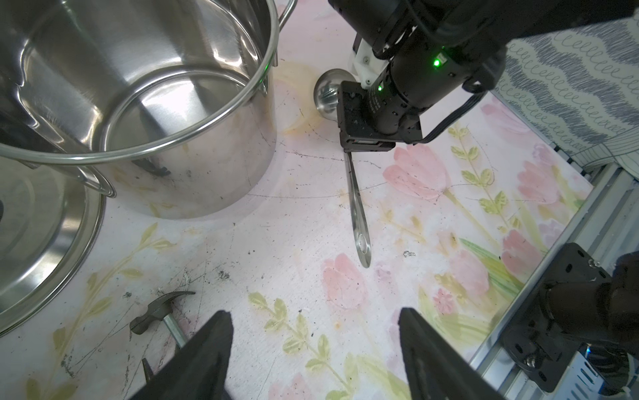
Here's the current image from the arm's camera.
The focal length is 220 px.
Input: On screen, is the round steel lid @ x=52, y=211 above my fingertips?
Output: yes
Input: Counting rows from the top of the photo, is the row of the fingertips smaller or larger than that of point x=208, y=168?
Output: larger
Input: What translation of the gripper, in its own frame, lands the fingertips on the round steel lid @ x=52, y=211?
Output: 32 cm to the left, 5 cm down, 18 cm forward
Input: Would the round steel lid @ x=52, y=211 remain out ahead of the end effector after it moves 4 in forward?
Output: yes
